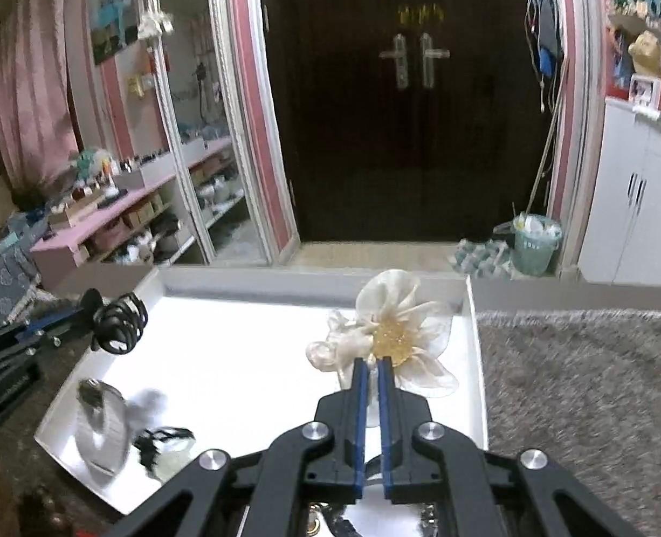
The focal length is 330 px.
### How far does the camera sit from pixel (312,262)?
184.6 cm

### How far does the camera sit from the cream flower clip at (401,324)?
14.2 cm

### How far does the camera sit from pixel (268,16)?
132.6 cm

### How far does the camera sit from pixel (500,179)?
152.0 cm

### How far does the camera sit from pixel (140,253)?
143.7 cm

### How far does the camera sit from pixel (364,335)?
14.0 cm

